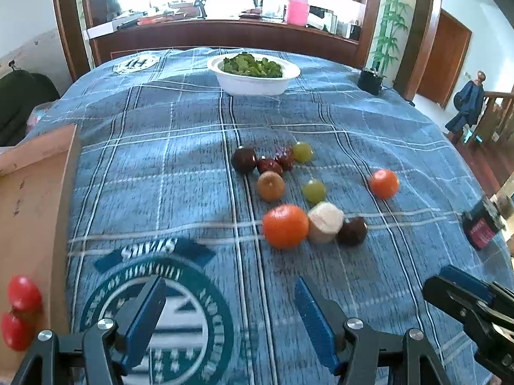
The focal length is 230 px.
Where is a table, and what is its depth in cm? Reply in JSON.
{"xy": [166, 145], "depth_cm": 25.4}
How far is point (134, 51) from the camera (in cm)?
73.9
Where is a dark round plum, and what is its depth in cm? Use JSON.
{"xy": [352, 230], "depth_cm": 17.3}
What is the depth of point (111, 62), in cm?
47.0
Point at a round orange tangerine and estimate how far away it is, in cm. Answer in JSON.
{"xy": [286, 226], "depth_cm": 16.4}
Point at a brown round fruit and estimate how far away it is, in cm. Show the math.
Position in the image: (270, 186)
Edge pixels: (257, 180), (284, 194)
Apparent size = sqrt((284 - 257)^2 + (194 - 180)^2) = 30 px
Real size: about 2.7 cm
Distance from the camera = focal length * real size / apparent size = 230 * 2.7 / 30 = 20.7 cm
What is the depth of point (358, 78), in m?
0.44
